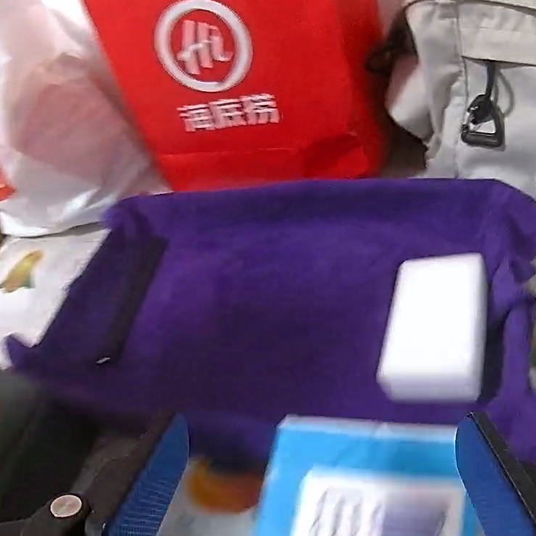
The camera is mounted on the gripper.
How long would a straight line from the white eraser block located at <435, 333> to the red paper bag located at <234, 16> be? Answer in cm. Leave out the unit.

26.6

Which one is more in the foreground, the white eraser block or the red paper bag?

white eraser block

Hey, how wide's the white eraser block? Answer in cm. Leave out the unit.

5.3

